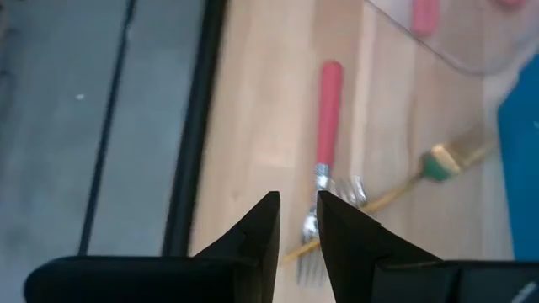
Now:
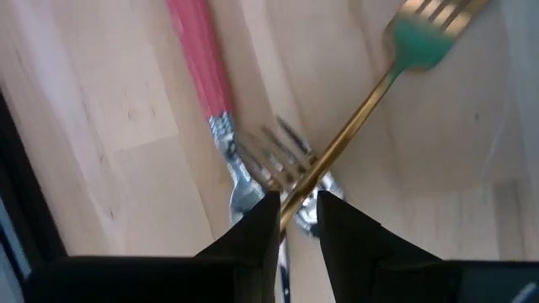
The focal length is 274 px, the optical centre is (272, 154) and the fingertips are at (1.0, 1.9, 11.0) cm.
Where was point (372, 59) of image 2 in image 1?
[411, 167]
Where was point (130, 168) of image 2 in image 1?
[258, 176]
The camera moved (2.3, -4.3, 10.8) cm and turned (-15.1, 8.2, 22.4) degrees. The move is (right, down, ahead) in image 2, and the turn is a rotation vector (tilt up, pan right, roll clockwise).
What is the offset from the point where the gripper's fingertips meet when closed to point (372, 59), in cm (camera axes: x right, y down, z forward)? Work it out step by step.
Match in image 1: (411, 167)
Lens distortion: small, but there's too little parallax to triangulate reliably
Depth by eye: about 11.1 cm
Right of the camera = (x - centre x) * depth / focal length = (372 - 272) * 11.1 / 274 = 4.1 cm
Down from the camera = (y - centre y) * depth / focal length = (59 - 154) * 11.1 / 274 = -3.8 cm
From the fingertips = (right, down, depth) - fingertips = (4.1, -3.8, 11.1) - (1.0, 1.9, 11.0) = (3.1, -5.7, 0.1) cm
Would the fingertips close on that exact spot? no
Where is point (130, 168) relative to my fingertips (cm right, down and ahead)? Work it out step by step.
Match in image 1: (258, 176)
Lens distortion: small
Corrected for the turn = (258, 176) rotated by (15.1, -8.2, -22.4) degrees = (214, 116)
Shift in x = 214 - 130 = 84 px
Pixels from centre = 214 - 272 = -58 px
Depth = (focal length * move right - pixels from centre * move ahead) / shift = (274 * 2.3 - (-58) * 10.8) / 84 = (630.2 - (-626.4)) / 84 = 1256.6 / 84 = 15.0 cm
Right of the camera = (x - centre x) * depth / focal length = (130 - 272) * 15.0 / 274 = -7.8 cm
Down from the camera = (y - centre y) * depth / focal length = (168 - 154) * 15.0 / 274 = 0.8 cm
From the fingertips = (right, down, depth) - fingertips = (-7.8, 0.8, 15.0) - (1.0, 1.9, 11.0) = (-8.8, -1.1, 4.0) cm
Would the fingertips close on that exact spot? no
